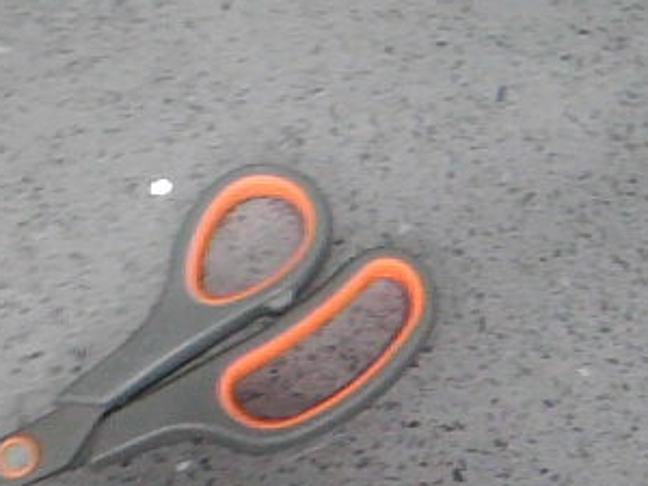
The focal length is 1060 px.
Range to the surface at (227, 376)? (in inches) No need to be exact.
11 in
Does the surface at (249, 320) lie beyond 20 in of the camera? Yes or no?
no
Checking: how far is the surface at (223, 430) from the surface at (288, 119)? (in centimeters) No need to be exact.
10 cm
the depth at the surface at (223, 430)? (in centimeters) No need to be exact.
28 cm
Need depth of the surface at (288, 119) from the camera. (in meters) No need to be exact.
0.33 m
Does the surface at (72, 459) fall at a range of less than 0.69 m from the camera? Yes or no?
yes
